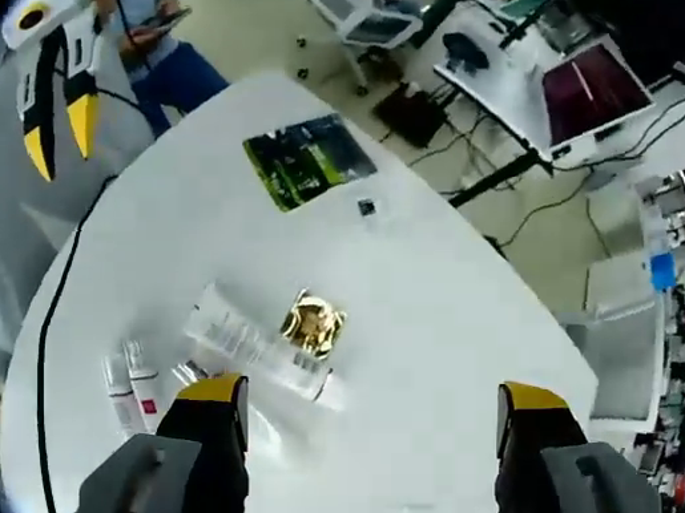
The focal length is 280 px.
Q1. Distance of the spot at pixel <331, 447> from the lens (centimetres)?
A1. ~27.3 centimetres

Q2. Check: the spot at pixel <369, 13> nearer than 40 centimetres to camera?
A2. No

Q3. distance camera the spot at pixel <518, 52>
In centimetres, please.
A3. ~96.8 centimetres

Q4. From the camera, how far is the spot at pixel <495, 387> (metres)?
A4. ~0.377 metres

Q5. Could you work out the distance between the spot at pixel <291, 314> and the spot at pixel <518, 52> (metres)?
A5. ~1.635 metres

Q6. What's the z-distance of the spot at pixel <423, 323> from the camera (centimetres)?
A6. ~35.6 centimetres

